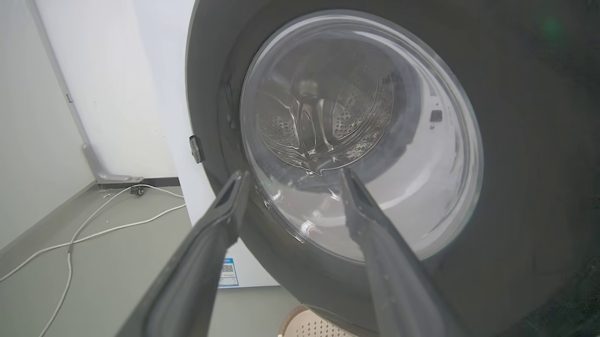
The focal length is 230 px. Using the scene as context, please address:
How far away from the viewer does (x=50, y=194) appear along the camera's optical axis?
2.785ft

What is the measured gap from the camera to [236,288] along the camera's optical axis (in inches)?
25.15

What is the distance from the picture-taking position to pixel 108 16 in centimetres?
79.8

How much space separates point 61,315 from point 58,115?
0.755m

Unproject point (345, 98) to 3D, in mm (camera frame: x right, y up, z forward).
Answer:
(90, 119, 436)

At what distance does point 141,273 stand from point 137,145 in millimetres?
588

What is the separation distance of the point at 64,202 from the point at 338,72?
3.920 ft

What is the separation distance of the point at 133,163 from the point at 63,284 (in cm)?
55.2

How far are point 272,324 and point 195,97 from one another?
1.773 feet

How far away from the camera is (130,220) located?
3.019 feet

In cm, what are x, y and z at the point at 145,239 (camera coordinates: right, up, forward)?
(-55.4, -28.4, 82.6)

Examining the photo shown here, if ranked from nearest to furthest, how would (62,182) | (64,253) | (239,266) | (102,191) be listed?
(239,266), (64,253), (62,182), (102,191)

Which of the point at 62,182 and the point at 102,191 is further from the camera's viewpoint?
the point at 102,191

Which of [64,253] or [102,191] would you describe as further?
[102,191]

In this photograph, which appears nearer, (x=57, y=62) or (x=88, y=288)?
(x=88, y=288)

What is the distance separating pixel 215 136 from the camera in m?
0.384

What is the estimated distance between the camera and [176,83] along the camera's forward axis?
37.4cm

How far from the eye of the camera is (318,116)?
45.4 cm

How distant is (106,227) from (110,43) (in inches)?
27.92

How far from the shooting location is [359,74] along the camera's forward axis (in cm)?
40.7

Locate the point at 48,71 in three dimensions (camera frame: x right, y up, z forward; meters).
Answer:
(-0.966, 0.352, 0.840)

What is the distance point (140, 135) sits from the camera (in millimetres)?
1008

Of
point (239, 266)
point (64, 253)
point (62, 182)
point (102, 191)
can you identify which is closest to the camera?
point (239, 266)
